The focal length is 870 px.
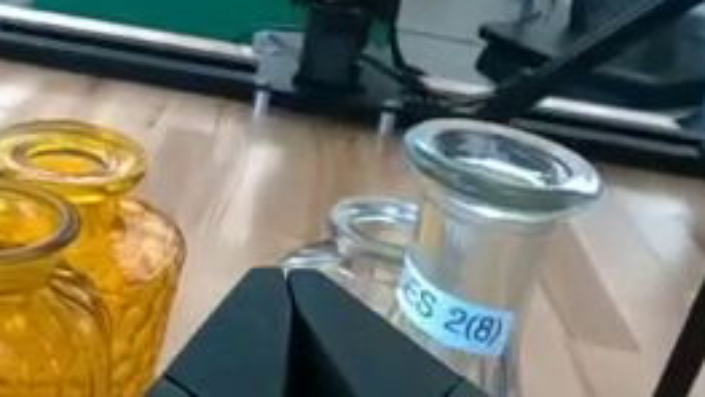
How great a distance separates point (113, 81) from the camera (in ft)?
2.425

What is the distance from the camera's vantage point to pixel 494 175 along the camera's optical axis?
0.150m

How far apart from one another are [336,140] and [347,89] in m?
0.075

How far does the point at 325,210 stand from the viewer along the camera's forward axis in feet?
1.916

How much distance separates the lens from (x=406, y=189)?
0.646m

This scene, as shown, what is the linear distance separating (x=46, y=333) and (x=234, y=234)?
35.0cm

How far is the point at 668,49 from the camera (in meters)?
2.576

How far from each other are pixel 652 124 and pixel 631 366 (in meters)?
0.414

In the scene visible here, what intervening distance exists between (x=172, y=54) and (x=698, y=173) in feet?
1.551

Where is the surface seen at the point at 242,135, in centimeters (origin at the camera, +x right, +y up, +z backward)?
(-8.9, 5.0, -68.0)

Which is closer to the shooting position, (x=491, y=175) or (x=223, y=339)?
(x=223, y=339)

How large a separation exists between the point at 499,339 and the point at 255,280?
75 mm

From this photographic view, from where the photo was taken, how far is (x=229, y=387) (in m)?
0.072

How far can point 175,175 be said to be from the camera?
0.587m

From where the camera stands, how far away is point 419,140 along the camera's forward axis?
6.14 inches

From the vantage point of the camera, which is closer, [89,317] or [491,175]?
[491,175]

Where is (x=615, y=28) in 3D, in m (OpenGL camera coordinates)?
(0.210, 0.140, -0.745)

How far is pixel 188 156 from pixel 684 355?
1.308ft

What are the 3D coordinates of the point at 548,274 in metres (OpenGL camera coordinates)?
(0.117, -0.046, -0.562)

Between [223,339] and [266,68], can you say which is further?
[266,68]

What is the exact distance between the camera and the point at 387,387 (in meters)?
0.075

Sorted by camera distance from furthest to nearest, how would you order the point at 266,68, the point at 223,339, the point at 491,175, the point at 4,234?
the point at 266,68, the point at 4,234, the point at 491,175, the point at 223,339

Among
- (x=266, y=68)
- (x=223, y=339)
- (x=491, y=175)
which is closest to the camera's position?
(x=223, y=339)
